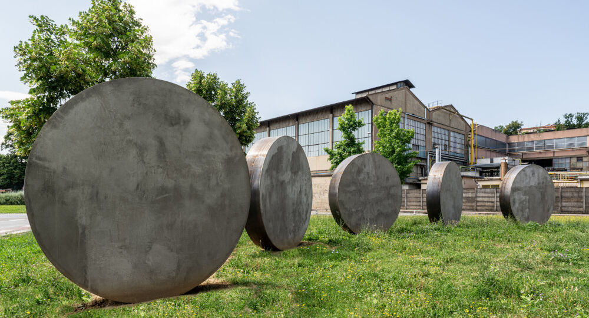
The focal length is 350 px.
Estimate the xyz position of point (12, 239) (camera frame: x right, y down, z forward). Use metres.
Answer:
(-9.10, 2.61, 11.23)

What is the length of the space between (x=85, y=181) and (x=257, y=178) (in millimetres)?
3769

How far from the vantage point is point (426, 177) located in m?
34.7

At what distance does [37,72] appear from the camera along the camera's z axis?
11.8m

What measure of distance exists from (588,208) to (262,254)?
2338cm

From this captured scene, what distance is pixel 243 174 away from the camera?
6129mm

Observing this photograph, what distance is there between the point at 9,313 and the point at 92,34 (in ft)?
40.9

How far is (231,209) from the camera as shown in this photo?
5914 mm

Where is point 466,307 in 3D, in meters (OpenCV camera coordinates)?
(2.33, 2.01, 4.73)

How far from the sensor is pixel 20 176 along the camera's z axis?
60.6m

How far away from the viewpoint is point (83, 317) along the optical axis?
440 centimetres

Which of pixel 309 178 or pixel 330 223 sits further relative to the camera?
pixel 330 223

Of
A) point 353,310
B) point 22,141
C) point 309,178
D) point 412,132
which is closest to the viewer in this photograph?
point 353,310

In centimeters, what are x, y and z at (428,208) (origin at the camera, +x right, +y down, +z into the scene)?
(513, 191, 1335)

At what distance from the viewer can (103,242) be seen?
4.74m

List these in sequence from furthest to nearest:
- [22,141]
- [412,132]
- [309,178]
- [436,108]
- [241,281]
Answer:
[436,108] > [412,132] > [22,141] > [309,178] > [241,281]

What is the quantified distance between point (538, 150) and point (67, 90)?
5843 cm

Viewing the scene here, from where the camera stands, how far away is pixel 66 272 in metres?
4.57

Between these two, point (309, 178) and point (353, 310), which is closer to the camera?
point (353, 310)

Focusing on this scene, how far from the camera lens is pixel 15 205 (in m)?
35.6

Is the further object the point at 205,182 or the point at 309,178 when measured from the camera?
the point at 309,178

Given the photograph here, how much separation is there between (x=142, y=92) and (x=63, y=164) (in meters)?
1.39

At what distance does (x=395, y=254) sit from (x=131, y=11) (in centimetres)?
1548
